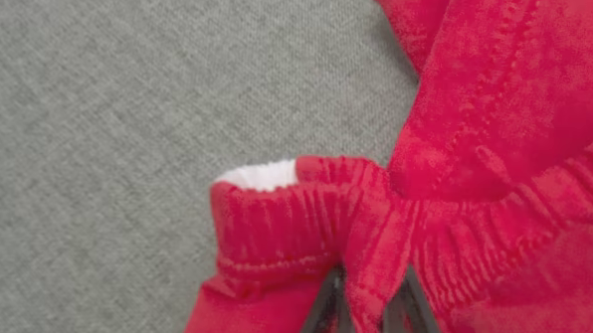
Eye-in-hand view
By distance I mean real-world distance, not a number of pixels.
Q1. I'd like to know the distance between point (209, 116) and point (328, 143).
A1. 3.0 centimetres

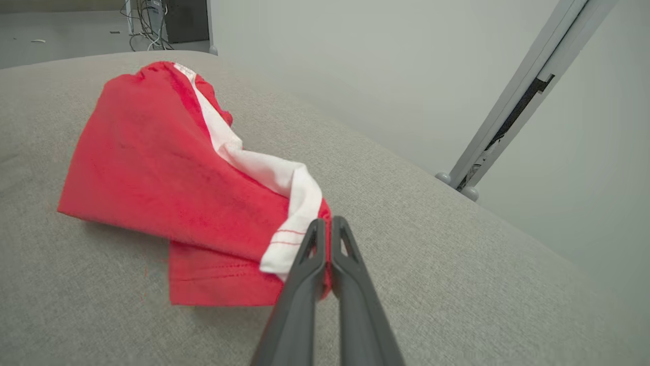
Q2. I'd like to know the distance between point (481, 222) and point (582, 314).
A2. 12.5 centimetres

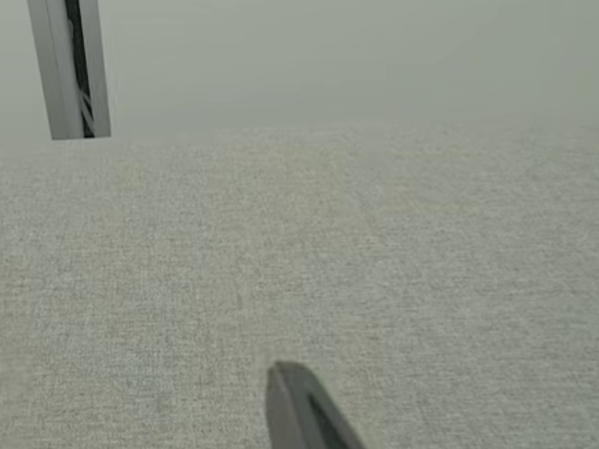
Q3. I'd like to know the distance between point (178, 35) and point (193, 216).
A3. 42.2 centimetres

